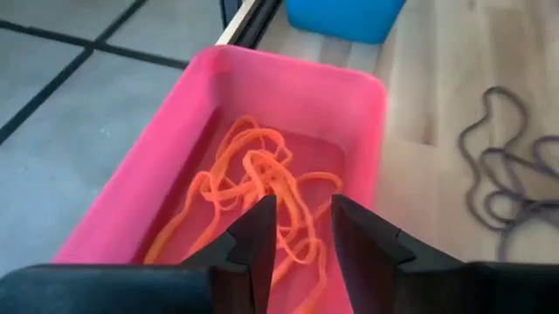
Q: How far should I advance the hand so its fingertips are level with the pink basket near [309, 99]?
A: around 0.112 meters
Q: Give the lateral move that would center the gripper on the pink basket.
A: right 0.010 meters
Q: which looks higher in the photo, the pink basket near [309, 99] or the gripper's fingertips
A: the pink basket near [309, 99]
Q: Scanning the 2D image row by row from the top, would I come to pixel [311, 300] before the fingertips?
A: no
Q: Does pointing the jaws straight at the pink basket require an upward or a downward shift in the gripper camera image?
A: up
